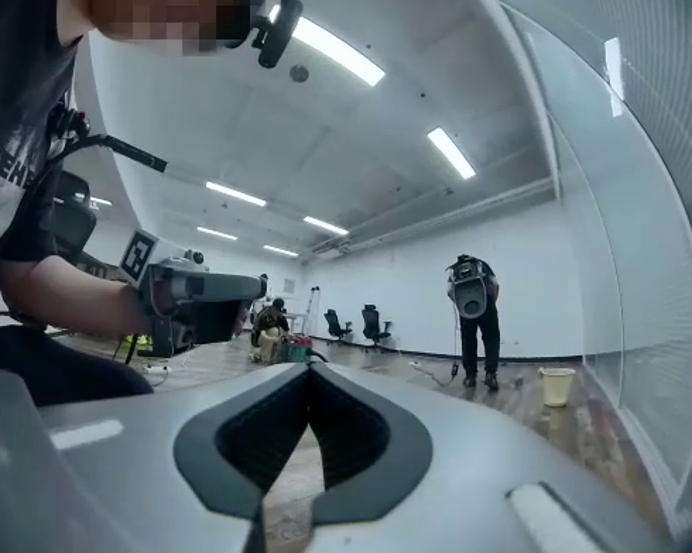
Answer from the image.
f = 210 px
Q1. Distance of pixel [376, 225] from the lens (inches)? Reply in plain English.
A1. In camera coordinates, pixel [376, 225] has a depth of 216.8 inches.

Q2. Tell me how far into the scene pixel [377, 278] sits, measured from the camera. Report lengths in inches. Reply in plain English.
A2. From the viewpoint of this photo, pixel [377, 278] is 221.4 inches away.

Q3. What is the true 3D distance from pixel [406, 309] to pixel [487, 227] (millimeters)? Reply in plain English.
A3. A string stretched from pixel [406, 309] to pixel [487, 227] would measure 2421 millimeters.

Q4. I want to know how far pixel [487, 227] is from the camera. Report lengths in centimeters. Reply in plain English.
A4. Pixel [487, 227] appears at a camera distance of 391.0 centimeters.

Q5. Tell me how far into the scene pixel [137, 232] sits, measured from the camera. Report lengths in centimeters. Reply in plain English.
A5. The camera sees pixel [137, 232] at a depth of 20.2 centimeters.

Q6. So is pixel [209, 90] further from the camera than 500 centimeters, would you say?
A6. No

